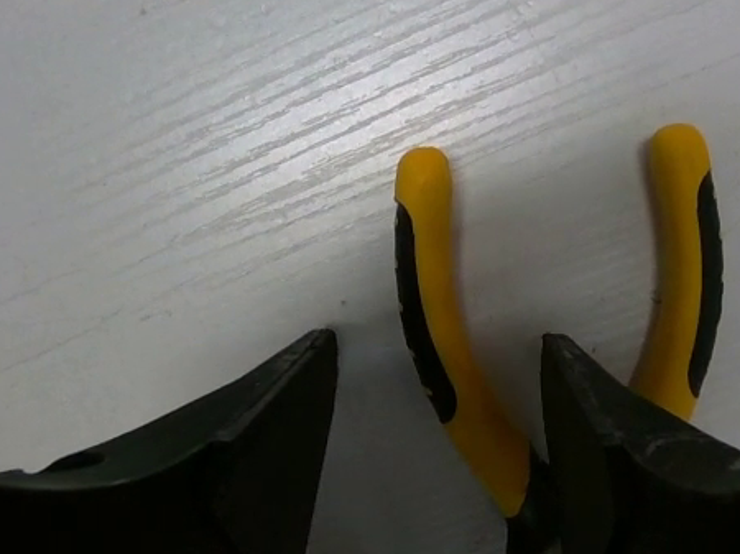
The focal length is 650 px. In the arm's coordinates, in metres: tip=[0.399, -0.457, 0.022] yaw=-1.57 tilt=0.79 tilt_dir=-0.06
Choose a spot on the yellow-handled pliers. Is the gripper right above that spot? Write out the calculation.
Yellow-handled pliers: pixel (439, 318)
Spot straight below the gripper: (436, 346)
Offset right in the picture ≈ 0.000 m
Offset up in the picture ≈ 0.008 m
Picture right, in the arm's axes = (cos(yaw), sin(yaw)) = (cos(-1.57), sin(-1.57)) = (0.001, -1.000)
Picture up, in the arm's axes = (-sin(yaw), cos(yaw)) = (1.000, 0.001)
Move = offset right * picture right + offset up * picture up = 0.000 * (0.001, -1.000) + 0.008 * (1.000, 0.001) = (0.008, 0.000) m
New position = tip + move = (0.399, -0.457) + (0.008, 0.000) = (0.407, -0.457) m
Distance to move = sqrt(0.008^2 + 0.000^2) = 0.008 m
Lined up (within 0.02 m)? 0.008 < 0.02, so yes
